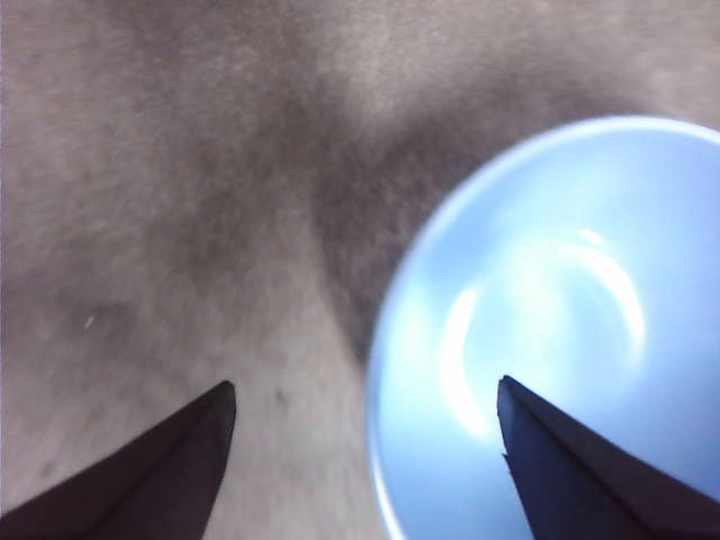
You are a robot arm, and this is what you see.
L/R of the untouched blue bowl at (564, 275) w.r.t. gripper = Right.
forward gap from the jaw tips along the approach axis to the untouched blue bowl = 2.1 inches.
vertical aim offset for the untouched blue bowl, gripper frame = 0.4 inches up.
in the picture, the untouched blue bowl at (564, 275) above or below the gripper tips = Above.
